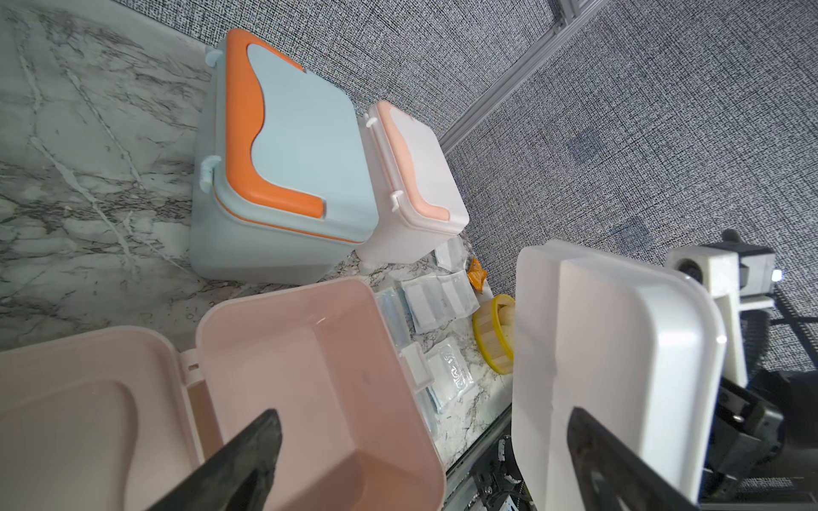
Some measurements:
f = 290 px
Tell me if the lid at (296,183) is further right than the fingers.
no
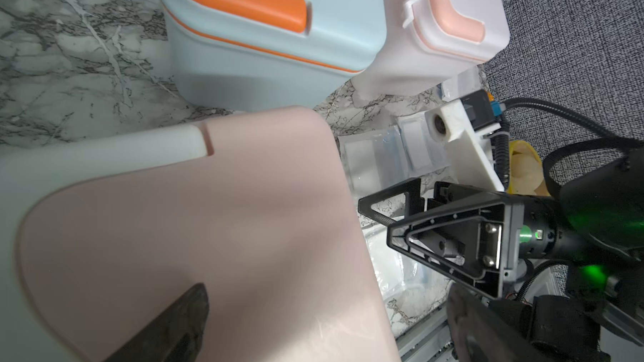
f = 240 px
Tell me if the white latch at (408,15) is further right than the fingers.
yes
